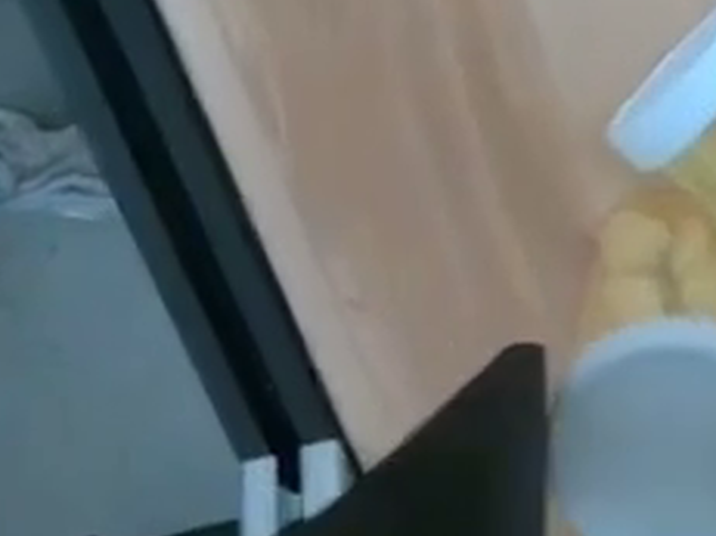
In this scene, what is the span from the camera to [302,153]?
165 mm

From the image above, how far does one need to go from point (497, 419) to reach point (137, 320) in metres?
1.09

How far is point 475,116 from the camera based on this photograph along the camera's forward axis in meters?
0.15

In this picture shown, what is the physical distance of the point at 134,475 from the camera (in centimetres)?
122.1

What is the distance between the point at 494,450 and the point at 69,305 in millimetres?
1129

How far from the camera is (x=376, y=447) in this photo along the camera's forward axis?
0.18 meters

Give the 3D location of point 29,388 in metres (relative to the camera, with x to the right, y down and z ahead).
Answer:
(-0.356, 0.133, 1.222)

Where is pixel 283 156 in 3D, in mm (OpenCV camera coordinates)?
(-11, -18, 166)

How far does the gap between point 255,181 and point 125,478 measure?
1.11 m

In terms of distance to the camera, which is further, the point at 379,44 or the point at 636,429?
the point at 379,44

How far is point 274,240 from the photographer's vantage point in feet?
0.56

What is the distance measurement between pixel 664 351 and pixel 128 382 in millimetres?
1126

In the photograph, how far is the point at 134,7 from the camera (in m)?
0.16

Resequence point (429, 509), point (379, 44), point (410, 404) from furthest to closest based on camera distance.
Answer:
point (410, 404) → point (379, 44) → point (429, 509)

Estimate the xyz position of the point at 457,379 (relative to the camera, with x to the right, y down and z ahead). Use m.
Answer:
(0.017, 0.019, 0.172)

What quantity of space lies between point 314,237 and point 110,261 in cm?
99.0

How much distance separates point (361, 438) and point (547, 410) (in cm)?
8.4

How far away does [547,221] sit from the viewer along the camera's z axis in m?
0.16

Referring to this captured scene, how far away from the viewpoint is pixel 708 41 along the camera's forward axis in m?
0.13

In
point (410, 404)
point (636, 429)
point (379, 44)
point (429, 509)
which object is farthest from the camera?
point (410, 404)

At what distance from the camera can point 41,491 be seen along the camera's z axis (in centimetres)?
127.0

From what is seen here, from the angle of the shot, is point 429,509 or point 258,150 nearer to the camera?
point 429,509

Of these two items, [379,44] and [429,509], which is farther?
[379,44]
